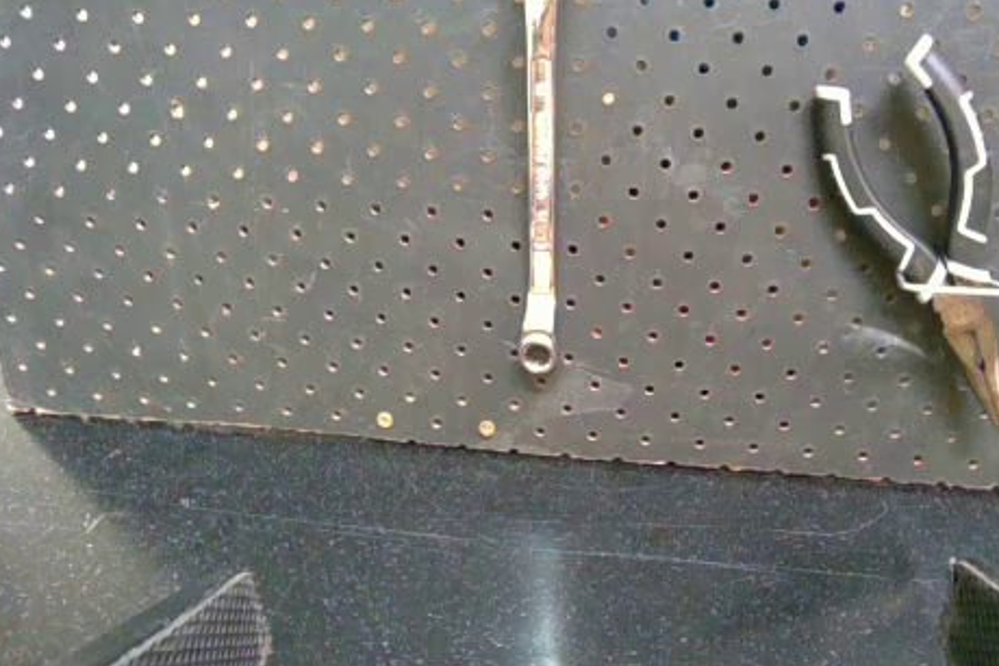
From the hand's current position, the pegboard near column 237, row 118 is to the left.
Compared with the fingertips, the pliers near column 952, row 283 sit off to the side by 14.1cm to the right.
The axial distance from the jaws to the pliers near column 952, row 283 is 21.6cm.
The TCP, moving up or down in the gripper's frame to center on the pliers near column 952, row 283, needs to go 3.3cm down.
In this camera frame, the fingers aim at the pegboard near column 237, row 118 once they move up.
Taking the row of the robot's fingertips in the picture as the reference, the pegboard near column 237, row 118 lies above it.
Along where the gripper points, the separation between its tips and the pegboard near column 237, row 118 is 24.9cm.
